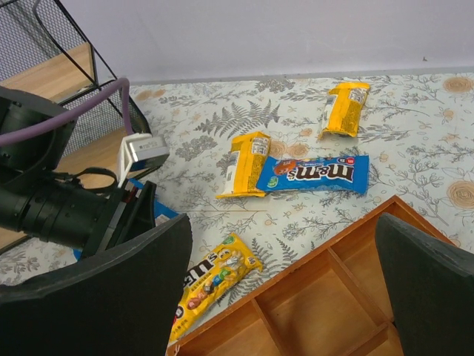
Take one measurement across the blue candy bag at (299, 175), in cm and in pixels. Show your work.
Real span: about 13.9 cm
Endpoints: (260, 175), (368, 175)
Apparent span = 368 - 260 = 108 px
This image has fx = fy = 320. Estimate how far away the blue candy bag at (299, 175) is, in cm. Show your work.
Depth = focal length * real span / apparent span = 320 * 13.9 / 108 = 41.2 cm
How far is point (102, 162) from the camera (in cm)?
54.6
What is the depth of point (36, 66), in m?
0.49
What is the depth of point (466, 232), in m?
0.33
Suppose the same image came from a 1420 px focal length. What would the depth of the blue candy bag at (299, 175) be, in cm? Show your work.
Depth = focal length * real span / apparent span = 1420 * 13.9 / 108 = 182.8 cm
